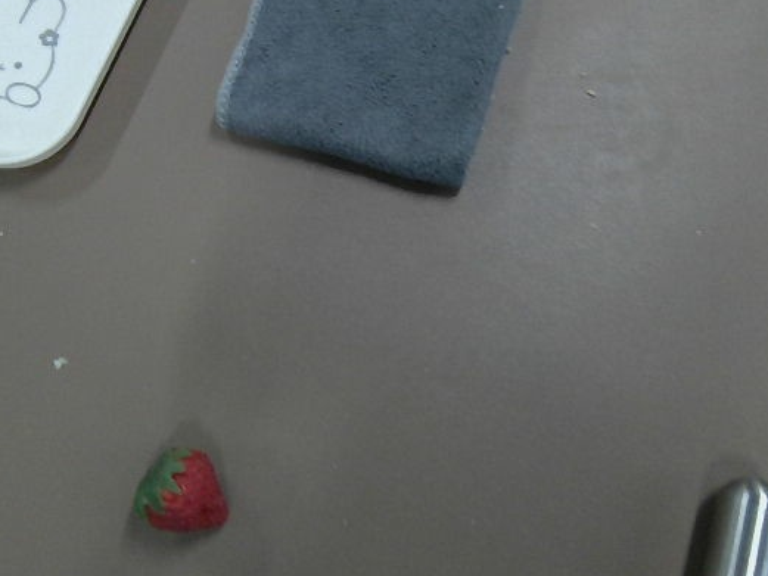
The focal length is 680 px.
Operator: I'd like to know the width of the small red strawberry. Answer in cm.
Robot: 3.2 centimetres
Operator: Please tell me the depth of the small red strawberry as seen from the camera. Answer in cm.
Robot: 26.2 centimetres
